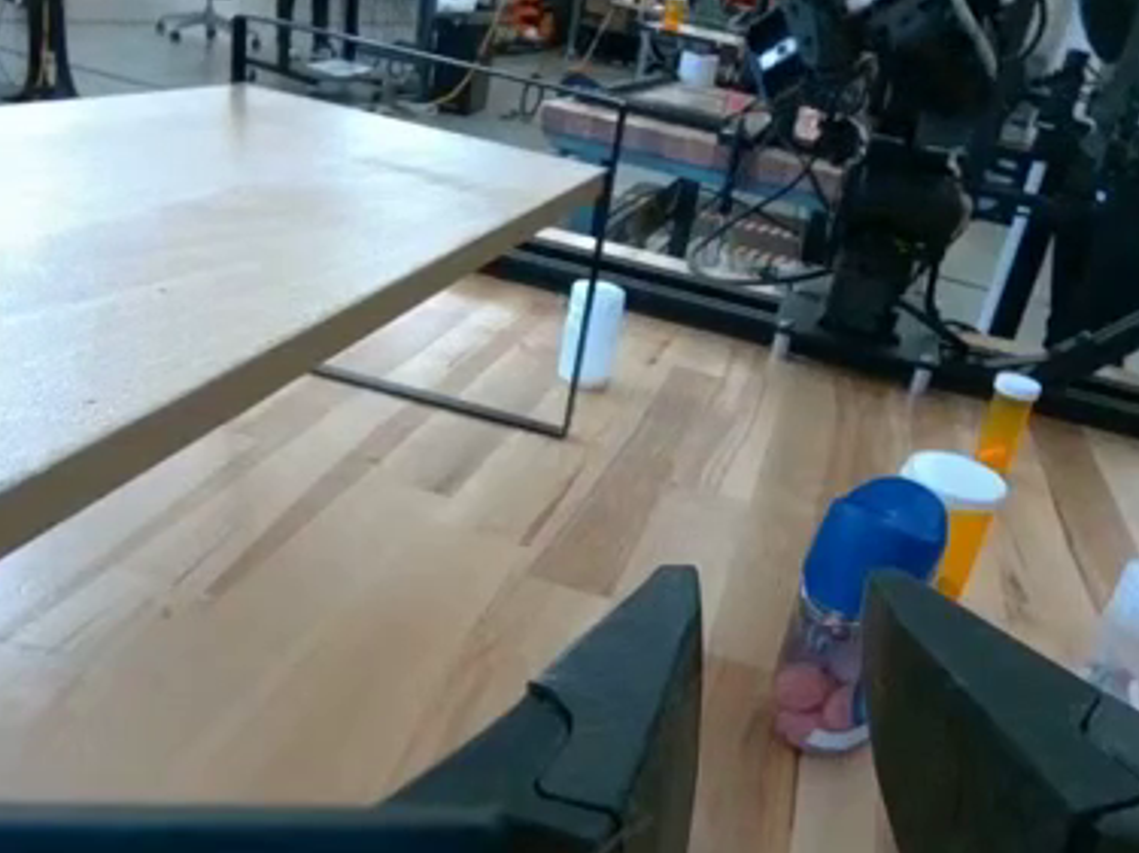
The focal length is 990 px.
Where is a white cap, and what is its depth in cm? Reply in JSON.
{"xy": [976, 487], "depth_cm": 43.0}
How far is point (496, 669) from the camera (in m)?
0.357
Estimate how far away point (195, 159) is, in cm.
34.3
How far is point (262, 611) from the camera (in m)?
0.358
